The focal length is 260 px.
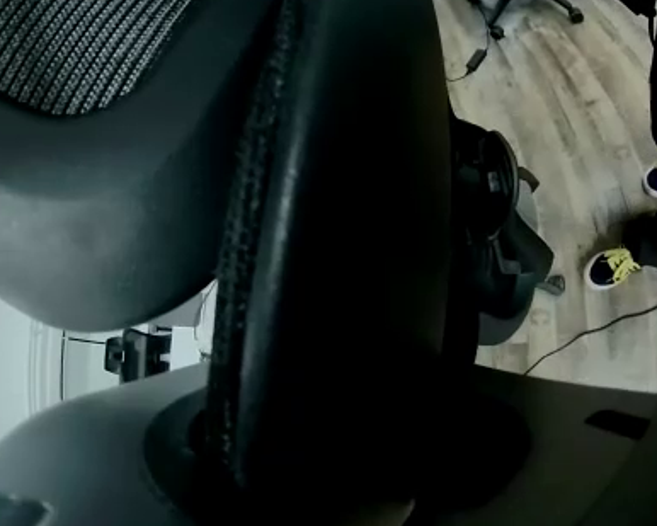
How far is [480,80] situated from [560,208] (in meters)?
0.72

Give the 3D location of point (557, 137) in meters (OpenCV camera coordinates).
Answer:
(0.854, -0.431, 0.684)

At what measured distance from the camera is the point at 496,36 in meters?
0.81

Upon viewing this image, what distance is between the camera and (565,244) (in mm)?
677

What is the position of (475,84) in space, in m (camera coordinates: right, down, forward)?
(0.714, -0.829, 0.938)

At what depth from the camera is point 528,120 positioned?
76.5cm

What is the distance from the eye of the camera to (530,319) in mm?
751

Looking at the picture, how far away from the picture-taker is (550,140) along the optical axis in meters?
0.70

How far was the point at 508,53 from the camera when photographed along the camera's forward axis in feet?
2.62

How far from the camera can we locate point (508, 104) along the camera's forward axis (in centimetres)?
82.6

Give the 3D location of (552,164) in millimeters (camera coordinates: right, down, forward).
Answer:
(815, -326, 707)

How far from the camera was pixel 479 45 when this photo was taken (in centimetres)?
91.0

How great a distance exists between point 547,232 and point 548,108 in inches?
19.65

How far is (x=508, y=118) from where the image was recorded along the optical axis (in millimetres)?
832

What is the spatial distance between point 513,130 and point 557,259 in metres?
0.54

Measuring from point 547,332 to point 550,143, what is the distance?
0.68 meters

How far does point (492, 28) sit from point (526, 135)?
2.058ft
